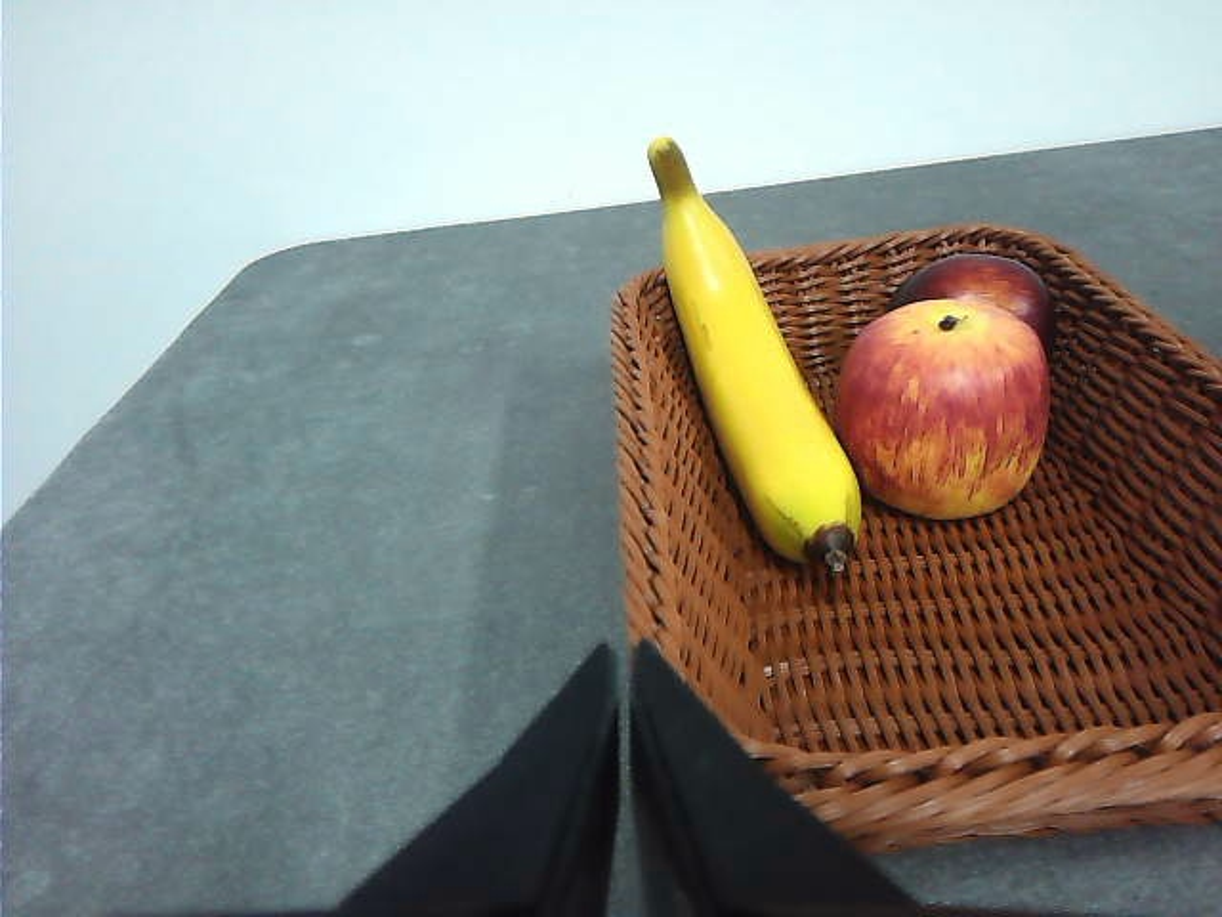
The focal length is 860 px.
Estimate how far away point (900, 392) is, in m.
0.28
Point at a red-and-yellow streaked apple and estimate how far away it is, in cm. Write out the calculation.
Pixel: (940, 405)
Endpoints: (941, 300), (941, 518)
Apparent span = 518 − 300 = 218 px
True span ≈ 7.5 cm
Depth = focal length × true span ÷ apparent span = 860 × 7.5 ÷ 218 = 29.6 cm
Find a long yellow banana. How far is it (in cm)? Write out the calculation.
Pixel: (755, 383)
Endpoints: (696, 381), (781, 338)
Apparent span = √((781 − 696)² + (381 − 338)²) = 95 px
True span ≈ 3.7 cm
Depth = focal length × true span ÷ apparent span = 860 × 3.7 ÷ 95 = 33.5 cm
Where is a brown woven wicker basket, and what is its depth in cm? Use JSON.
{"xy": [917, 784], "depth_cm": 17.0}
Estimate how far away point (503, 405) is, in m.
0.44
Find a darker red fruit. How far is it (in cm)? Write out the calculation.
Pixel: (978, 285)
Endpoints: (920, 271), (1051, 311)
Apparent span = √((1051 − 920)² + (311 − 271)²) = 137 px
True span ≈ 5.0 cm
Depth = focal length × true span ÷ apparent span = 860 × 5.0 ÷ 137 = 31.4 cm
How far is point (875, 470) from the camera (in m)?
0.30
